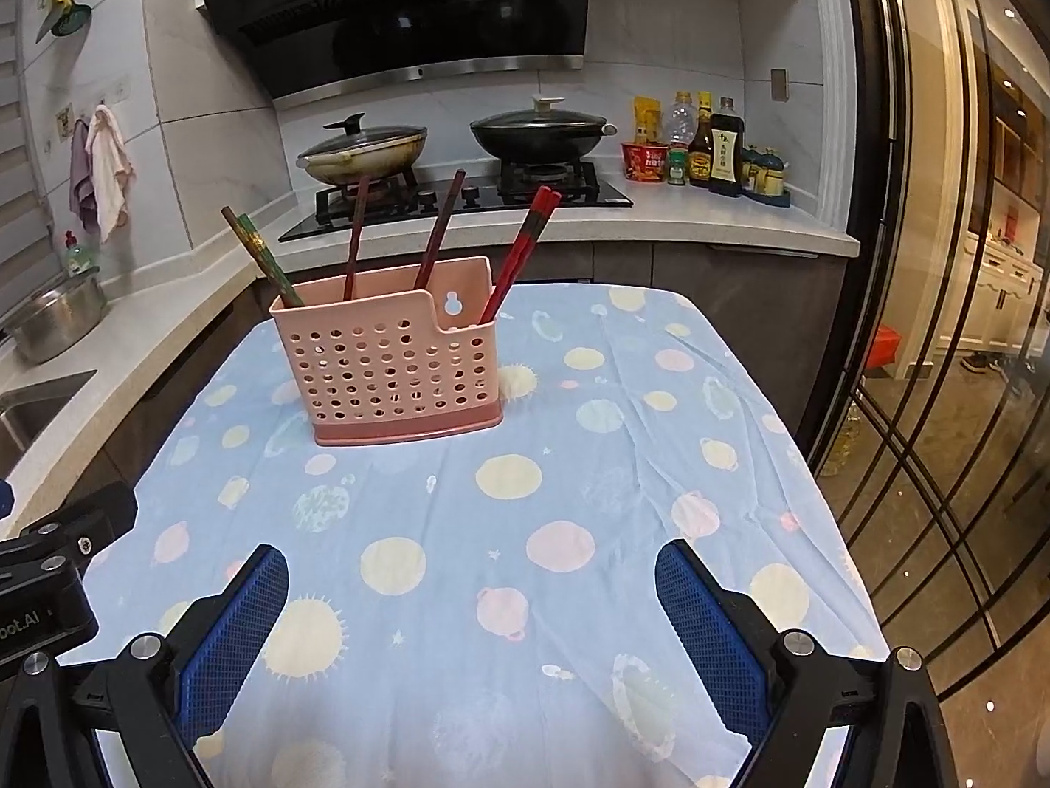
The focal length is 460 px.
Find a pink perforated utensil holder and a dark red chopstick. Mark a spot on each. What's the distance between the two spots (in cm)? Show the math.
Pink perforated utensil holder: at (398, 363), depth: about 37.4 cm
Dark red chopstick: at (431, 250), depth: about 37.2 cm
Gap in the image plane: about 10.2 cm
Depth gap = 37.4 - 37.2 = 0.2 cm
Distance = sqrt(gap in the image plane^2 + depth gap^2) = sqrt(10.2^2 + 0.2^2) = 10.2 cm
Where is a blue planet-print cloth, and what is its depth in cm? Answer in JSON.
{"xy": [471, 696], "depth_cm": 23.7}
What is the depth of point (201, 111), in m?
0.726
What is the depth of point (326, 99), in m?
1.054
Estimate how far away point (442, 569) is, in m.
0.311
